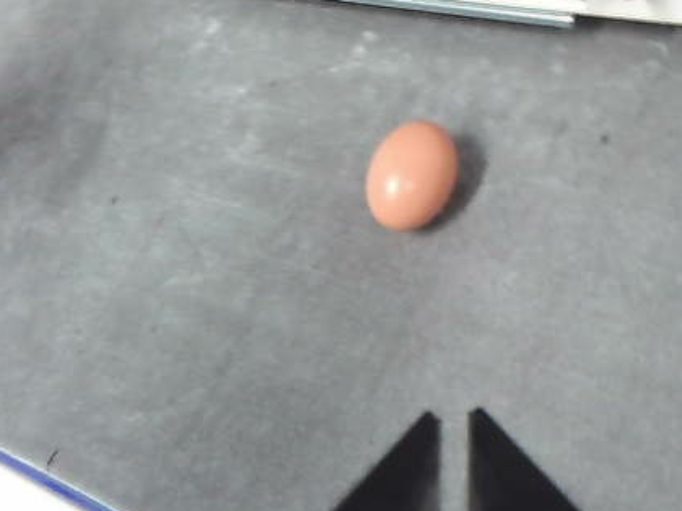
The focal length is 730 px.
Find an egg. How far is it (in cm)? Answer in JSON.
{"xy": [414, 168], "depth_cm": 35.3}
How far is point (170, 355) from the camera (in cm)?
39.4
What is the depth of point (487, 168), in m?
0.383
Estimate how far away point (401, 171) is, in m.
0.353
